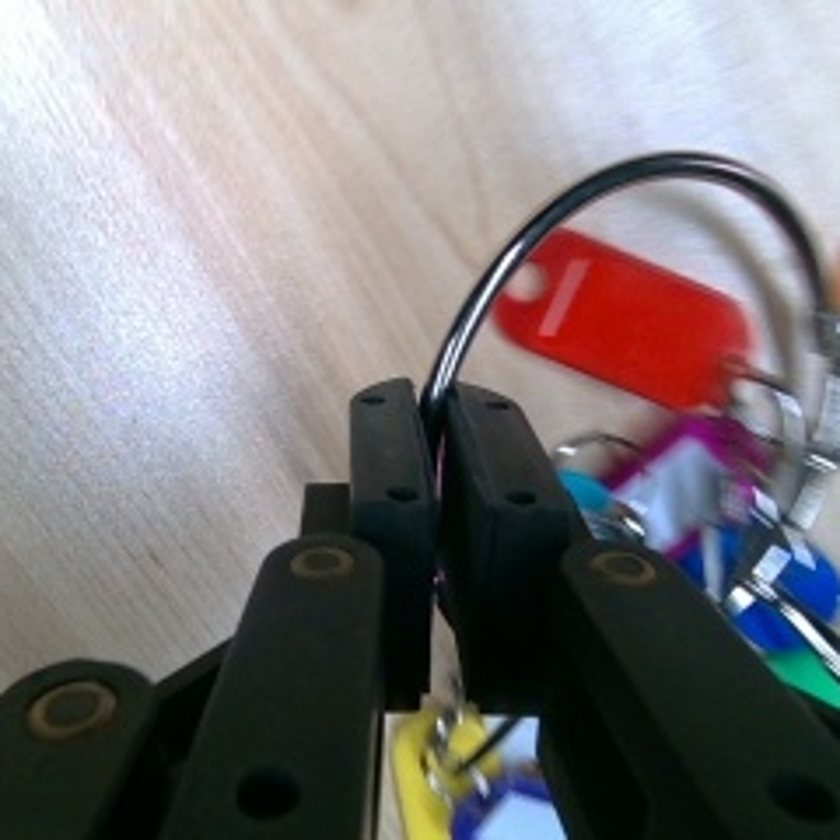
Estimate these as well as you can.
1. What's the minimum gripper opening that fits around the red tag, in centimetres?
2.2 cm
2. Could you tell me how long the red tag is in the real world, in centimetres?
3.7 cm
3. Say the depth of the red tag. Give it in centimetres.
13.5 cm
